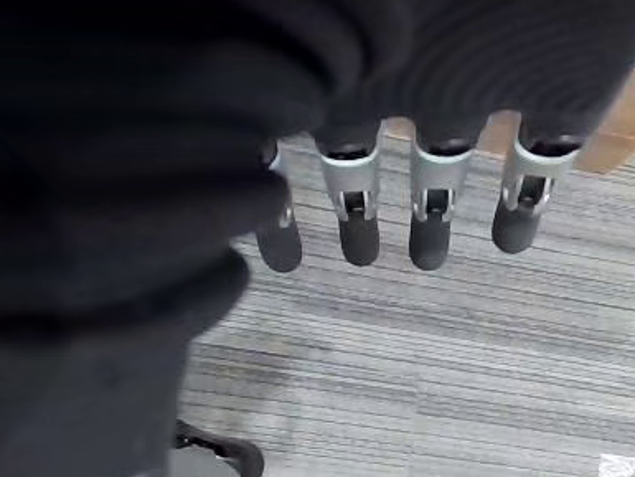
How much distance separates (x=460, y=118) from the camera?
0.09 metres

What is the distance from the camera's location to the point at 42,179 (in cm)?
5.4

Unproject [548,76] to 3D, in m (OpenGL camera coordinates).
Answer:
(0.034, 0.024, -0.078)

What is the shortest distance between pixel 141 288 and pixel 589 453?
2.094 feet

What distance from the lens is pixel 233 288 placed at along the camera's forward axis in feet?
0.23

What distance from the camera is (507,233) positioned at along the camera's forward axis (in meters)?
0.20

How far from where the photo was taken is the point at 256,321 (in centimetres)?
59.2

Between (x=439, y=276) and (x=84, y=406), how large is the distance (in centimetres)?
56.9

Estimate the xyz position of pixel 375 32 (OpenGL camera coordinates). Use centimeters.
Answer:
(0.7, 2.3, -6.2)

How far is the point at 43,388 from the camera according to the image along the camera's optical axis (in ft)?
0.20

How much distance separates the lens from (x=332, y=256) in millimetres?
613

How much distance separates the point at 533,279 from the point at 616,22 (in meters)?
0.59

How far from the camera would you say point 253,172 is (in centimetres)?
6.4

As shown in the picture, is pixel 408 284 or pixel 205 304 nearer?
pixel 205 304

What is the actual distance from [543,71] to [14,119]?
0.07 m

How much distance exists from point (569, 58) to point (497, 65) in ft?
0.03

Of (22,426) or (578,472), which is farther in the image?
(578,472)

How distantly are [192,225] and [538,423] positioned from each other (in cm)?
60.4

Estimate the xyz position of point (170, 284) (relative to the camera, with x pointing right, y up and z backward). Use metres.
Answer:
(-0.017, -0.006, -0.064)

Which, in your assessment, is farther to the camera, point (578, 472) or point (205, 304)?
point (578, 472)

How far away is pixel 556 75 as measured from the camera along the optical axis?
7.8 centimetres
